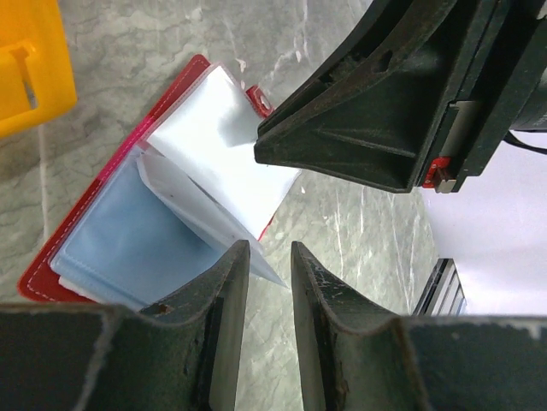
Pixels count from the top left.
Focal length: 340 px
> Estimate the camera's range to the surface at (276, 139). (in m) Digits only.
0.164
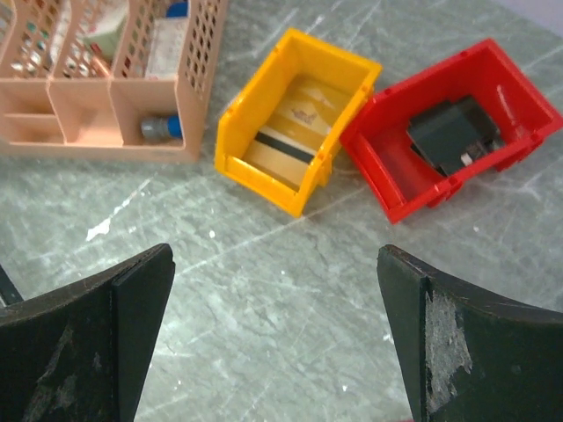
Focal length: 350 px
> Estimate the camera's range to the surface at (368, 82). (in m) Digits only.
0.360
